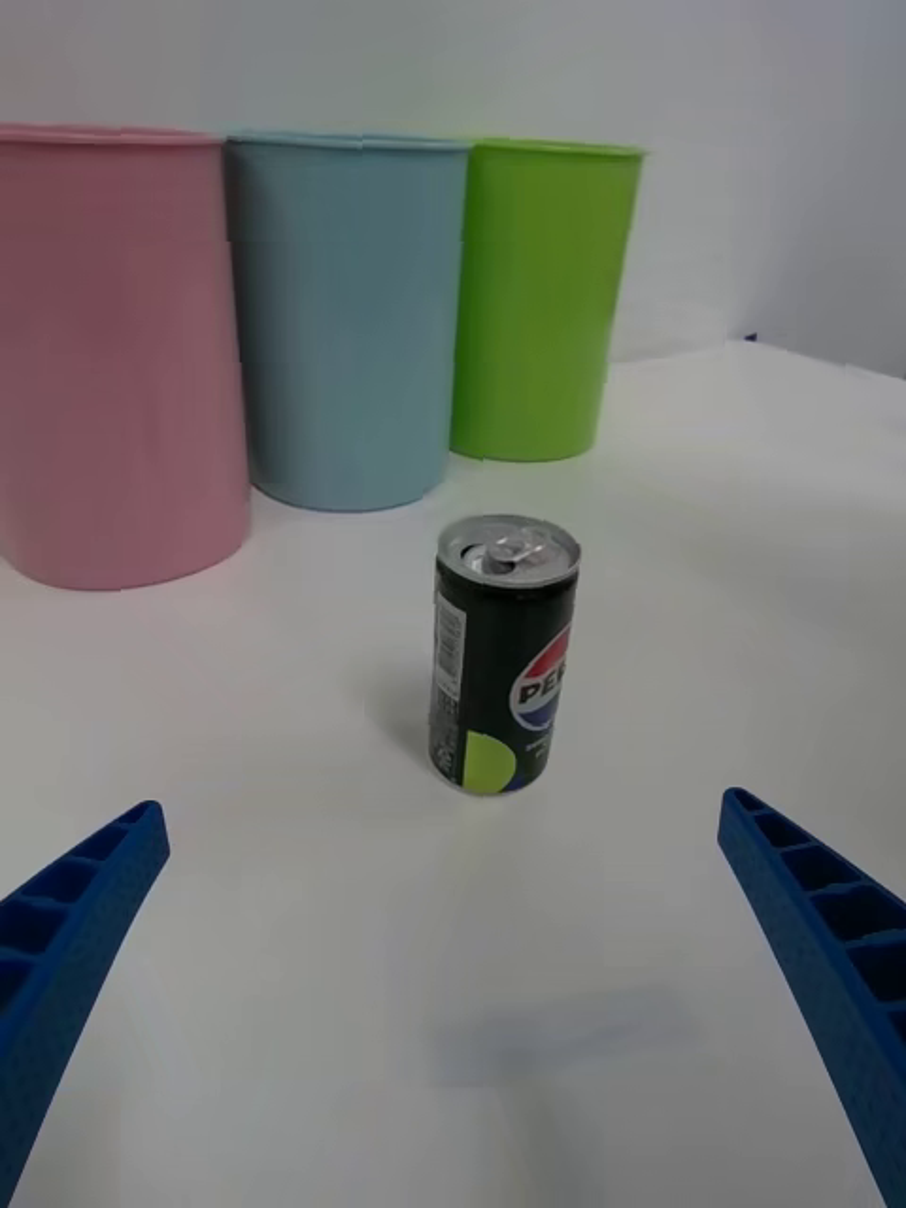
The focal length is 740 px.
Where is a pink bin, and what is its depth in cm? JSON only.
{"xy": [108, 352], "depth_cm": 35.8}
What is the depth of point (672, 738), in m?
0.335
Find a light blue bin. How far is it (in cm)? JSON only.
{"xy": [352, 316], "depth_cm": 44.5}
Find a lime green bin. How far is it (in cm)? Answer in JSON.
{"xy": [542, 291], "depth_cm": 53.2}
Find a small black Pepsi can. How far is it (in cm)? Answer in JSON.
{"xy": [503, 657], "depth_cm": 26.5}
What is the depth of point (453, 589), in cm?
26.0
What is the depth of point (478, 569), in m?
0.259
